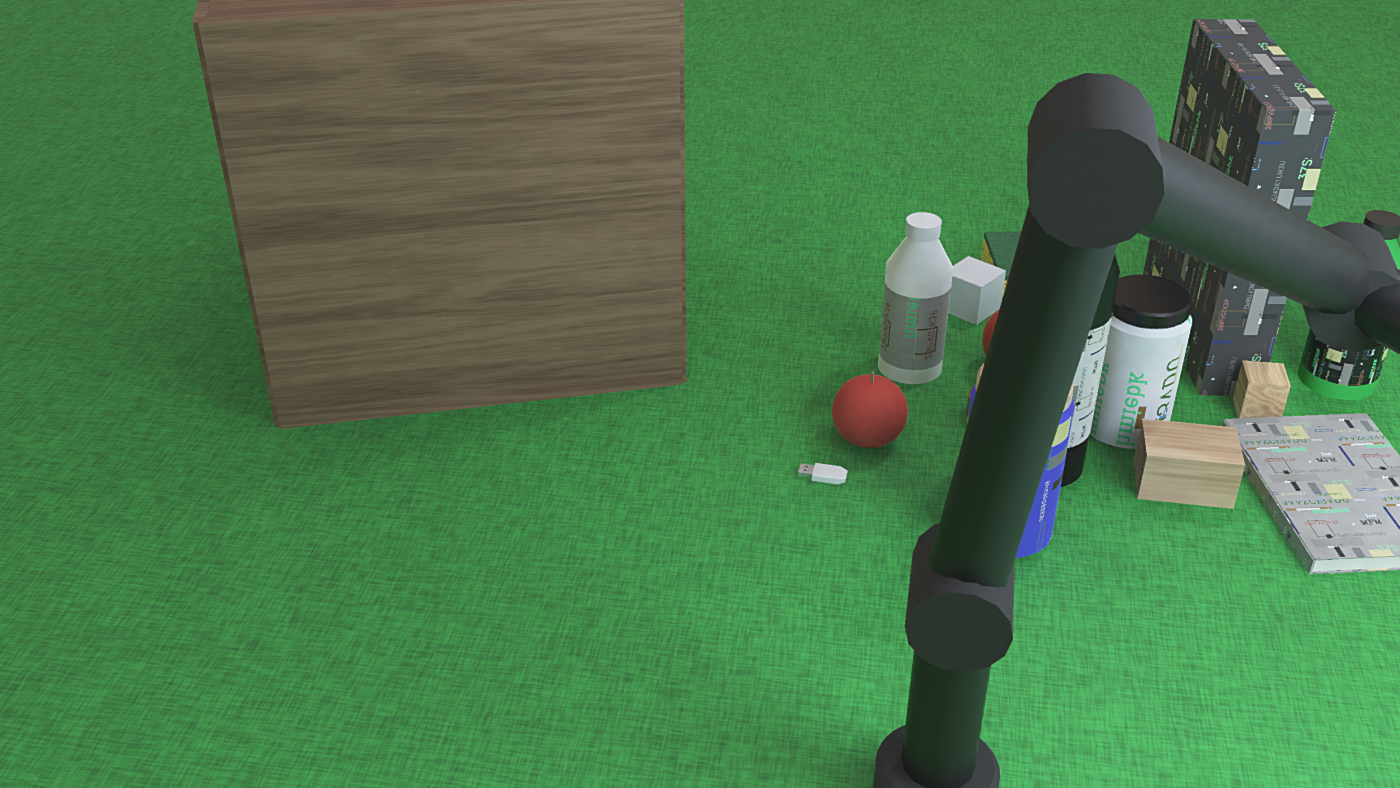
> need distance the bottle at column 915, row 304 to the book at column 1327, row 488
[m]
Approx. 0.36 m.
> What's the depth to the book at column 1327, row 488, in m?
Approx. 1.15 m.
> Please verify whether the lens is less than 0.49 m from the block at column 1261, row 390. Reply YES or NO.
NO.
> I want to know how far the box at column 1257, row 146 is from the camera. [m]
Approx. 1.15 m.
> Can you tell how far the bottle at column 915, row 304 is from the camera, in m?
Approx. 1.25 m.
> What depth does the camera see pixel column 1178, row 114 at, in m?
Approx. 1.34 m.
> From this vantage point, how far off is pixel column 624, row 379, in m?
Approx. 1.28 m.
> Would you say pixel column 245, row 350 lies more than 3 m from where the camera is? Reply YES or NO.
NO.
